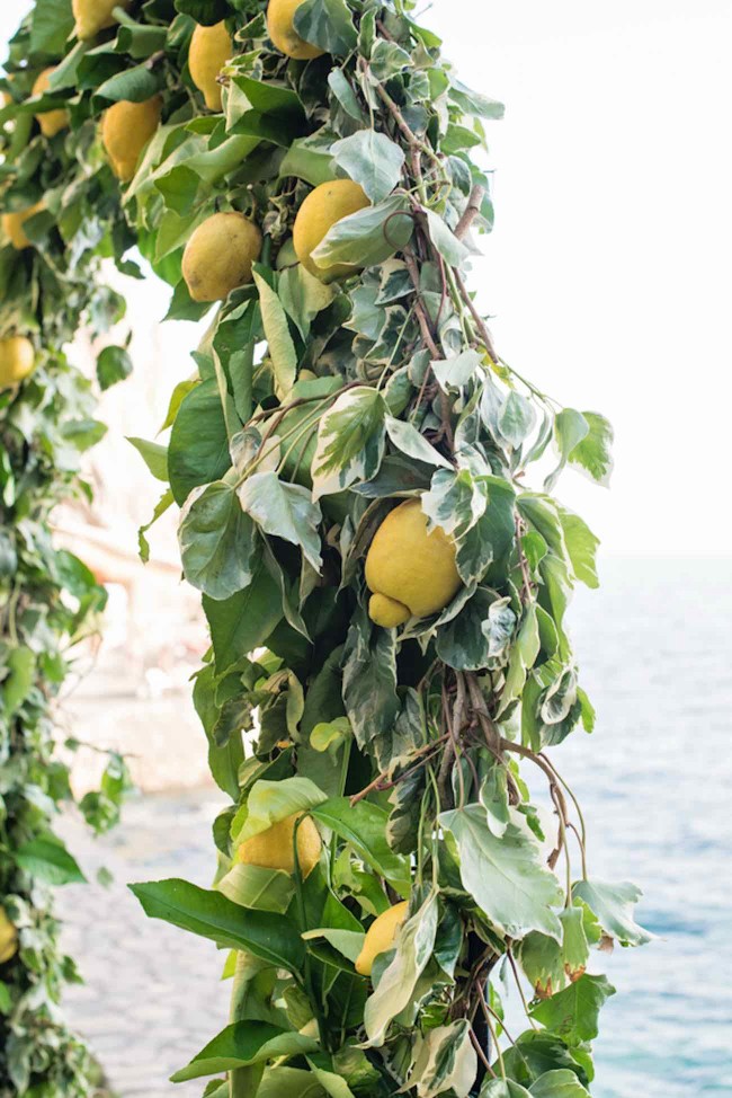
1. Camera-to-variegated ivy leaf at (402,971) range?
40.9 in
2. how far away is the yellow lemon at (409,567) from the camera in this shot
43.0 in
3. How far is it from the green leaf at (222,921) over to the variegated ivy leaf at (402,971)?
7.3 in
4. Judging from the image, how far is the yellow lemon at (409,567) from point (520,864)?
8.4 in
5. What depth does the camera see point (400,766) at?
45.0 in
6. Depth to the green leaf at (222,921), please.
46.1 in
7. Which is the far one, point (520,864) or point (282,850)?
point (282,850)
